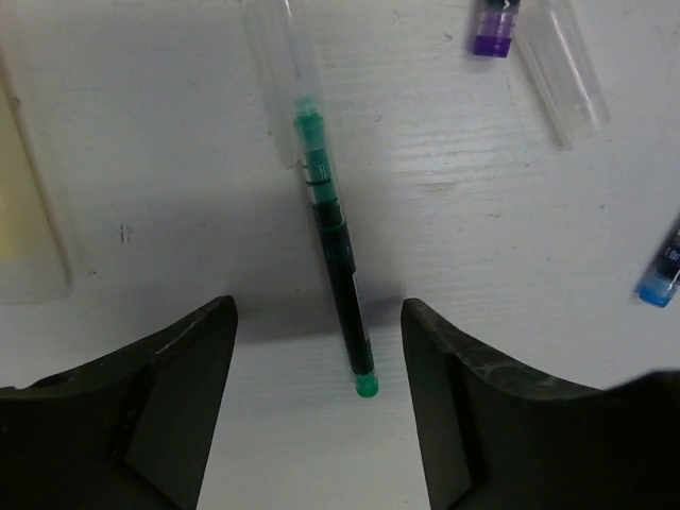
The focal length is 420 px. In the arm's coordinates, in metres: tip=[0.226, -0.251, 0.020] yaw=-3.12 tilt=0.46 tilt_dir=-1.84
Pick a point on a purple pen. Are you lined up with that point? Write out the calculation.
Purple pen: at (494, 31)
Where the gripper would land: (315, 300)
Gap right in the picture ≈ 0.050 m
Gap up in the picture ≈ 0.087 m
Picture right, in the arm's axes = (cos(yaw), sin(yaw)) = (cos(-3.12), sin(-3.12)) = (-1.000, -0.022)
Picture up, in the arm's axes = (-sin(yaw), cos(yaw)) = (0.022, -1.000)
Move = gap right × picture right + gap up × picture up = 0.050 × (-1.000, -0.022) + 0.087 × (0.022, -1.000) = (-0.048, -0.088) m
Goal = tip + move = (0.226, -0.251) + (-0.048, -0.088) = (0.178, -0.339) m
Length of the move = √((-0.048)² + (-0.088)²) = 0.100 m
Lined up (within 0.02 m)? 0.100 ≥ 0.02, so no
